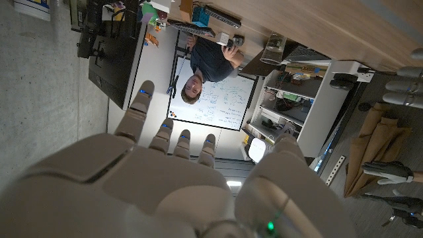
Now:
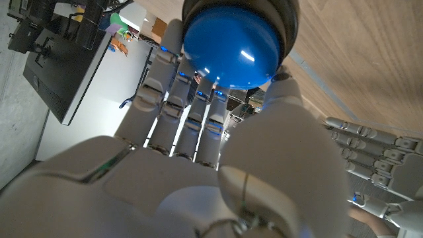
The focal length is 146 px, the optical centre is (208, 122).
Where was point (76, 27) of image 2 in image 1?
[118, 25]
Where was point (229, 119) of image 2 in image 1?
[263, 92]
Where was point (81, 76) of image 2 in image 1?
[130, 67]
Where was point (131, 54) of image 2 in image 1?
[161, 44]
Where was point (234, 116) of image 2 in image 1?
[270, 88]
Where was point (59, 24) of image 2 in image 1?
[105, 28]
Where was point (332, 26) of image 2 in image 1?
out of view
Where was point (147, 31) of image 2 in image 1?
[175, 12]
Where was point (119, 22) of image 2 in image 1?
[150, 11]
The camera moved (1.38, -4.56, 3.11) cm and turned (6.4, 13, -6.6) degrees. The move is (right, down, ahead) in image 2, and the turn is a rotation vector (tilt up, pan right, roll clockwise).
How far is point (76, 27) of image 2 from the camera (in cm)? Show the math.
Same point in image 1: (118, 25)
Lens distortion: small, but non-square pixels can throw off triangulation
Depth by eye ~ 67.9 cm
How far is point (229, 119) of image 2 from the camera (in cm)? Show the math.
Same point in image 1: (263, 92)
Lens distortion: small
Corrected for the turn = (263, 92) rotated by (-6.4, -13, 6.6) degrees = (229, 114)
Parallax in y = 114 - 119 = -5 px, too small to triangulate
Depth by eye ~ 248.2 cm
